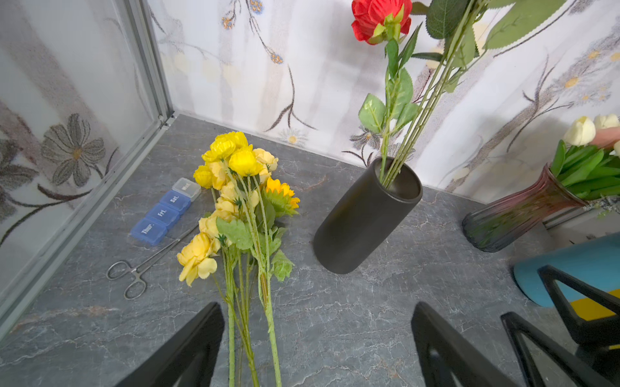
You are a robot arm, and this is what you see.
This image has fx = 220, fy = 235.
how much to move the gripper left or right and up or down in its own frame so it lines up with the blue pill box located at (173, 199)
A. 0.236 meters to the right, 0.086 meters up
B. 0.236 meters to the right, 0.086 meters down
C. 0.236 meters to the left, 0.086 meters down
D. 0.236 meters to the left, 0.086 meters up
C
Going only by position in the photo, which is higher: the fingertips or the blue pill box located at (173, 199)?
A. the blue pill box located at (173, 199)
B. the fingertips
A
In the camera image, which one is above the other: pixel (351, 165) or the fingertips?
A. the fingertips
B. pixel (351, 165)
B
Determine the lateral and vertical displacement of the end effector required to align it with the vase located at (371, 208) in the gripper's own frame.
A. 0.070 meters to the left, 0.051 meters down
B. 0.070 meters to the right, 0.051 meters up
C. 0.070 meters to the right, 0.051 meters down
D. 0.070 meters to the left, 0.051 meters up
C
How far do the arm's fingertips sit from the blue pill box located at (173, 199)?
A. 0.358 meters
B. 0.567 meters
A
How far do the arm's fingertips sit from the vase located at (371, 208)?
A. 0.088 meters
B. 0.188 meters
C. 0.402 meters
B
